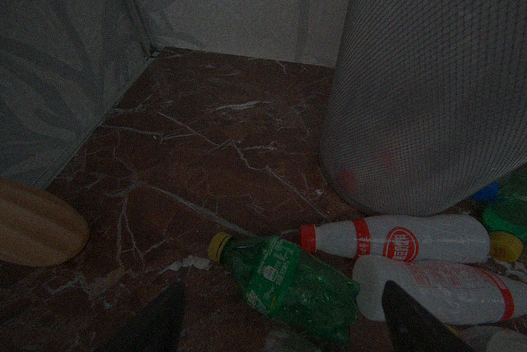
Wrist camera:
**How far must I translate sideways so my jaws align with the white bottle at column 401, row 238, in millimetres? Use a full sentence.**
The lateral move that lines the hand up with the white bottle at column 401, row 238 is 131 mm right.

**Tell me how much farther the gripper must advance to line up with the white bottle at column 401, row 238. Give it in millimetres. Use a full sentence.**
Along the gripper's pointing direction, the white bottle at column 401, row 238 lies ahead of the fingertips by 106 mm.

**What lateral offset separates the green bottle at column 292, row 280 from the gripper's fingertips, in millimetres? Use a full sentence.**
To line the gripper up with the green bottle at column 292, row 280, it needs to move 11 mm right.

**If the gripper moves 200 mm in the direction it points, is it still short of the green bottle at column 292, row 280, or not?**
No

